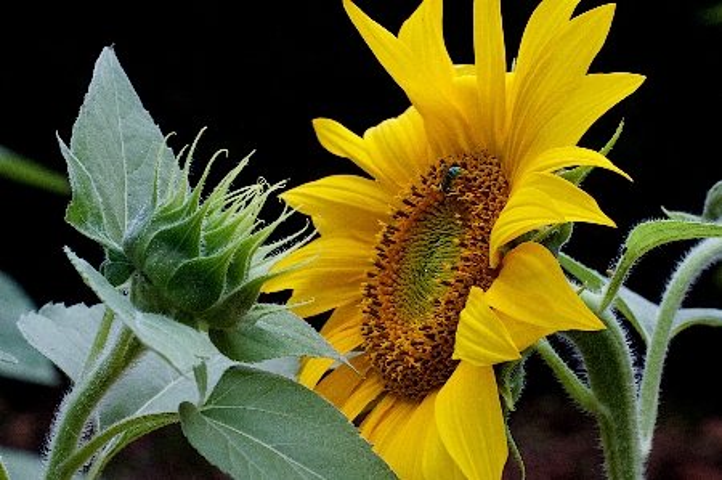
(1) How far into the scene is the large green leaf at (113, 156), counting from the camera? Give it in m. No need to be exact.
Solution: 0.64 m
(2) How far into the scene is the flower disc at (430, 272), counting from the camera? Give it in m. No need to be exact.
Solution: 0.74 m
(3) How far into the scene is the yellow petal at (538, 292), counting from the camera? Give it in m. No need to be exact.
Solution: 0.63 m
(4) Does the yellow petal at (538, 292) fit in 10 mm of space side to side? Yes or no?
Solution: no
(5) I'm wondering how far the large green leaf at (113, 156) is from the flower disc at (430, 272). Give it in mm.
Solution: 164 mm
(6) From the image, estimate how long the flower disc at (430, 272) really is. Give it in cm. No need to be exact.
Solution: 11 cm
